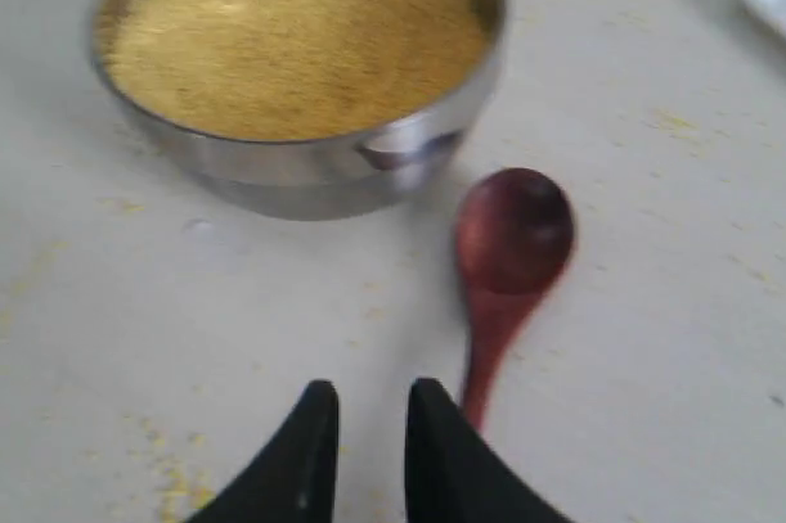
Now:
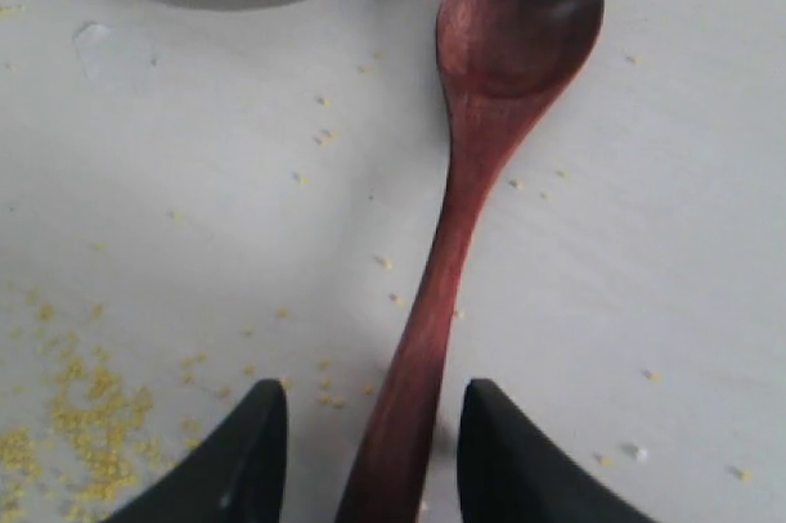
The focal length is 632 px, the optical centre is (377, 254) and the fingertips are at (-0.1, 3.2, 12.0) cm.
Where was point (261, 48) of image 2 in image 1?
[325, 245]
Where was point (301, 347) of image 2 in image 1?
[356, 479]
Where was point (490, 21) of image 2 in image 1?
[496, 236]
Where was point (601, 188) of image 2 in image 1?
[586, 366]
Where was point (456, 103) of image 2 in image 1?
[471, 293]
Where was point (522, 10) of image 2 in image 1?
[520, 231]
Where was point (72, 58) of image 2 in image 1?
[182, 245]
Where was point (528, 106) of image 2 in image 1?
[526, 299]
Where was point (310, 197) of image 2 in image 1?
[362, 358]
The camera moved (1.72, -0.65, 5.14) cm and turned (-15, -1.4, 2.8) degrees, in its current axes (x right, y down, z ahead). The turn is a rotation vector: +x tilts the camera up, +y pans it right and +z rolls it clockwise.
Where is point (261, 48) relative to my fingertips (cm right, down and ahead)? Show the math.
In image 1: (325, 245)
Lens distortion: small
With the camera's turn undone = (325, 245) rotated by (15, 1.4, -2.8) degrees = (334, 78)
Parallax in x = 334 - 261 = 73 px
Pixels from centre = 334 - 377 = -43 px
Depth = (focal length * move right - pixels from centre * move ahead) / parallax = (632 * 1.72 - (-43) * 5.14) / 73 = (1087.04 - (-221.02)) / 73 = 1308.06 / 73 = 17.9 cm
Right of the camera = (x - centre x) * depth / focal length = (261 - 377) * 17.9 / 632 = -3.3 cm
Down from the camera = (y - centre y) * depth / focal length = (48 - 254) * 17.9 / 632 = -5.8 cm
From the fingertips = (right, down, depth) - fingertips = (-3.3, -5.8, 17.9) - (-0.1, 3.2, 12.0) = (-3.2, -9.0, 5.9) cm
Between the fingers? no
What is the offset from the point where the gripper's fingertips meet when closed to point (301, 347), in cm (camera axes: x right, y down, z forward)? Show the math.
In image 1: (356, 479)
Lens distortion: small
With the camera's turn undone = (356, 479) rotated by (15, 1.4, -2.8) degrees = (379, 305)
Parallax in x = 379 - 301 = 78 px
Pixels from centre = 379 - 377 = 2 px
Depth = (focal length * move right - pixels from centre * move ahead) / parallax = (632 * 1.72 - 2 * 5.14) / 78 = (1087.04 - 10.28) / 78 = 1076.76 / 78 = 13.8 cm
Right of the camera = (x - centre x) * depth / focal length = (301 - 377) * 13.8 / 632 = -1.7 cm
Down from the camera = (y - centre y) * depth / focal length = (347 - 254) * 13.8 / 632 = 2.0 cm
From the fingertips = (right, down, depth) - fingertips = (-1.7, 2.0, 13.8) - (-0.1, 3.2, 12.0) = (-1.6, -1.2, 1.8) cm
Between the fingers? no
